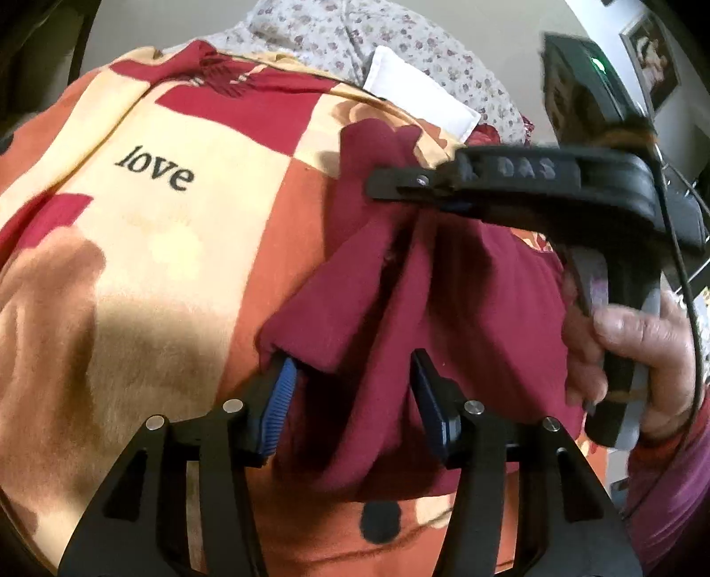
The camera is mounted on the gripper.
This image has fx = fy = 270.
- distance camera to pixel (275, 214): 0.153 meters.
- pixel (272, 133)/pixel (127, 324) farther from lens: Pixel (272, 133).
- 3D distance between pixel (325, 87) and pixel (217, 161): 0.234 meters.
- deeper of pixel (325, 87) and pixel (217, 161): Pixel (325, 87).
